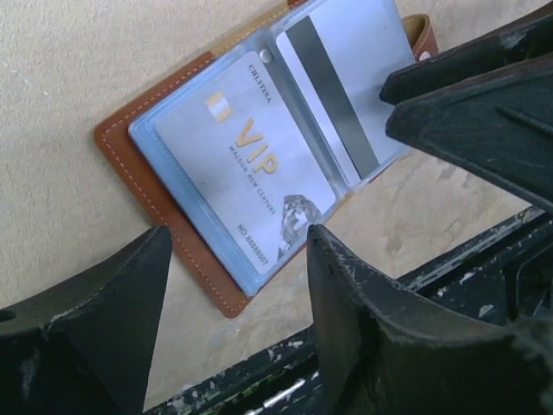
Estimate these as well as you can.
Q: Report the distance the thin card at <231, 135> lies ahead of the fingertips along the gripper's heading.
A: That'd be 4.7 centimeters.
